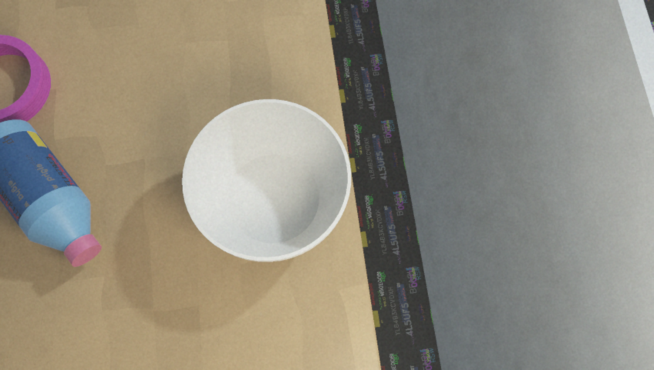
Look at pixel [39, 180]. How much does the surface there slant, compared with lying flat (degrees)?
23
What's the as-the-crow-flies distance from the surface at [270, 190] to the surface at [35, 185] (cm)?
21.2
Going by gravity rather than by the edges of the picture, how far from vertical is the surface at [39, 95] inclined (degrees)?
0
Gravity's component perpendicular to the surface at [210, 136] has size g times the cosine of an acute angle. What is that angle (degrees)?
81
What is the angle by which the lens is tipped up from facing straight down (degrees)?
16
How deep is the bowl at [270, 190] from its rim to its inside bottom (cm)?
7.1
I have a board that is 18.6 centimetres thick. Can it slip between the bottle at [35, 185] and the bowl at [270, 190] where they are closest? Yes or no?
No.
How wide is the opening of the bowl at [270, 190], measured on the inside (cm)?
14.1
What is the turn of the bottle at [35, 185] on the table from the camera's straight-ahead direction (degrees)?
42
